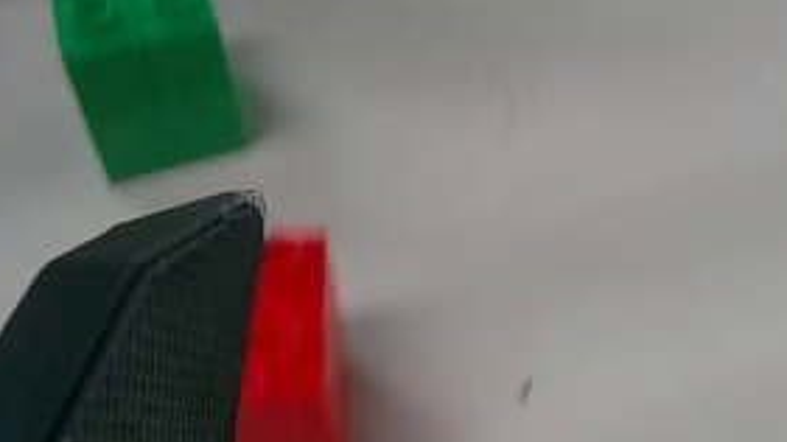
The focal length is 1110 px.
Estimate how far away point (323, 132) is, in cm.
24.7
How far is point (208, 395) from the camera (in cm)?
8.4
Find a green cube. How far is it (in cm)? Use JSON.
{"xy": [141, 43], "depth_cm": 21.6}
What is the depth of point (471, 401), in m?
0.198
